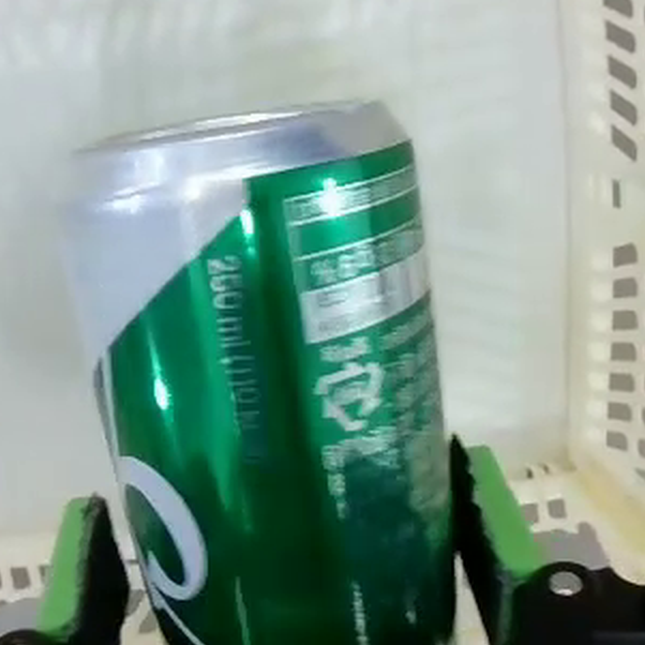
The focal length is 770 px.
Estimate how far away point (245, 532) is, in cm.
10.9
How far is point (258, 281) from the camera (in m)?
0.101
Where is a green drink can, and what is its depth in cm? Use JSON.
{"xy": [249, 262], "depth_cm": 10.1}
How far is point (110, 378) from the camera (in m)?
0.112
